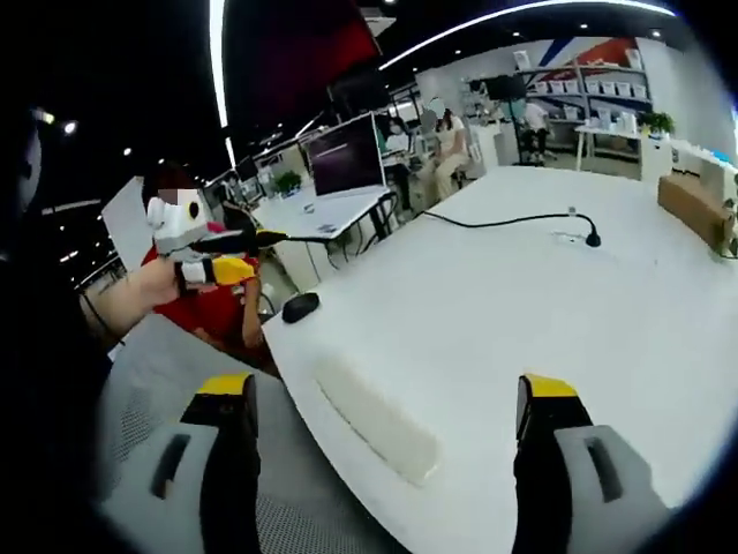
Q1. How far does the camera sit from pixel column 524, row 147?
A1. 353.0 centimetres

Q2. From this vantage point, how far off is pixel column 400, row 366?
A2. 33.8 centimetres

Q3. In this picture, how far from the camera is pixel column 517, row 299?
A3. 35.7 centimetres

